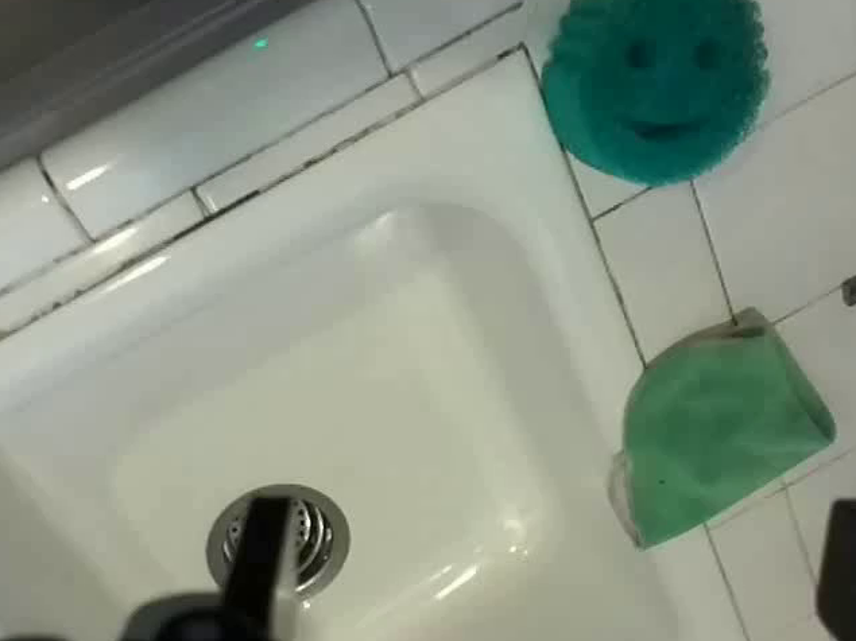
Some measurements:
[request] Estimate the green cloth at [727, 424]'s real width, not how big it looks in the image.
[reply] 11.4 cm.
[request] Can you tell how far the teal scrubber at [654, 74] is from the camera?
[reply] 43.7 cm.
